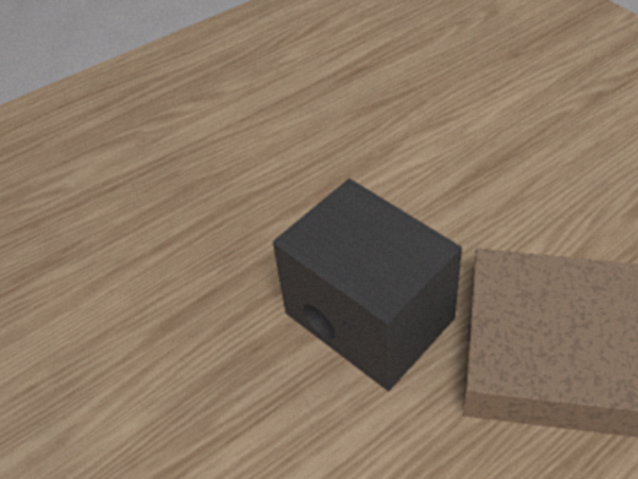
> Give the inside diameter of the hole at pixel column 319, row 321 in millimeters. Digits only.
25
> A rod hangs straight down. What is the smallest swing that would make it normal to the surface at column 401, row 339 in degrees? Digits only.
90
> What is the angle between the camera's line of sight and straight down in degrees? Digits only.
40
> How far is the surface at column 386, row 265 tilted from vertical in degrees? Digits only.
90
